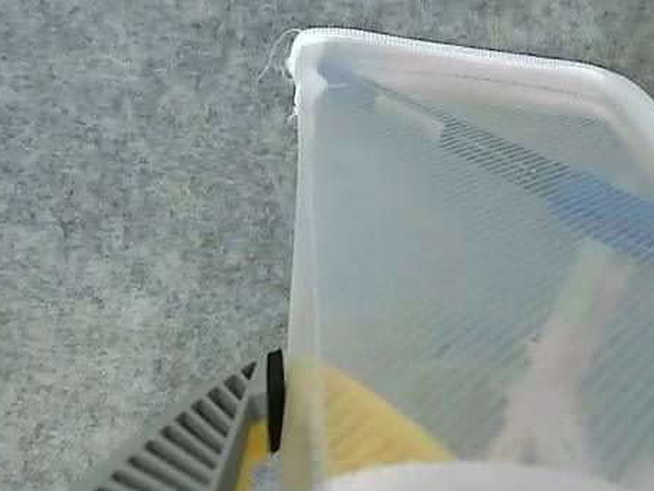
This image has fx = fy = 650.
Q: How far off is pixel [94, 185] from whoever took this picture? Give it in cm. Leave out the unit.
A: 20.8
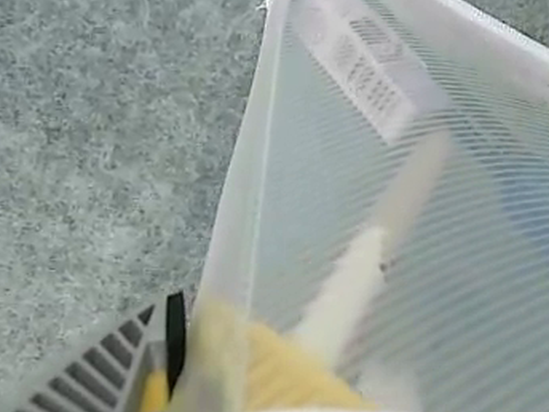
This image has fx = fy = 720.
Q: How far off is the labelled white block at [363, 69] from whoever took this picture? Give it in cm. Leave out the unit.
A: 17.5
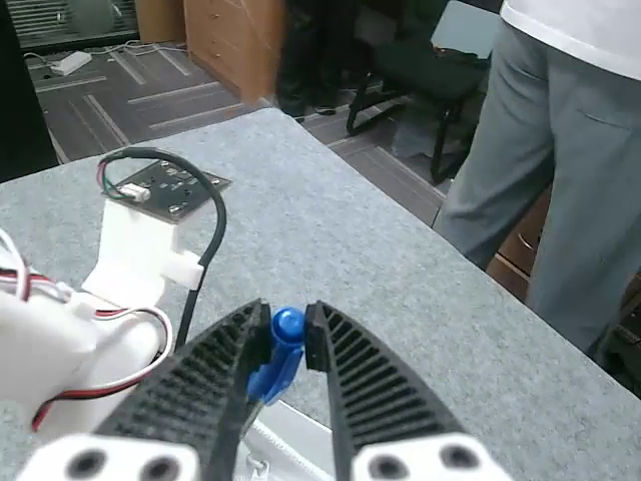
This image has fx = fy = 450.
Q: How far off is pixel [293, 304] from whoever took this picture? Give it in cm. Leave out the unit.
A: 47.8
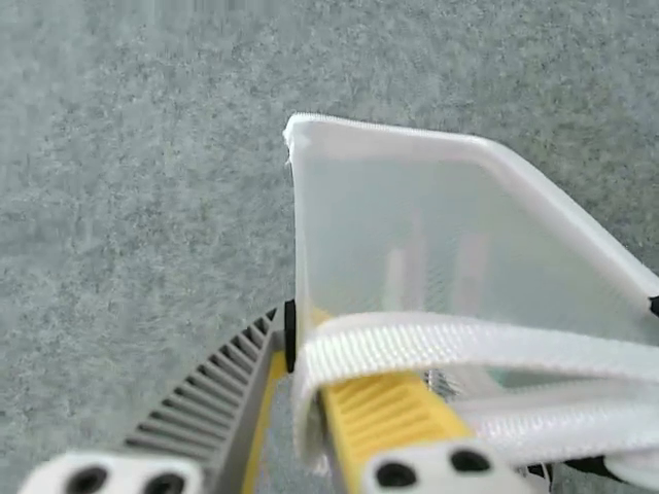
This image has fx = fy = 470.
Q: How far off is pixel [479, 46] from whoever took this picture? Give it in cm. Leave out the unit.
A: 29.8
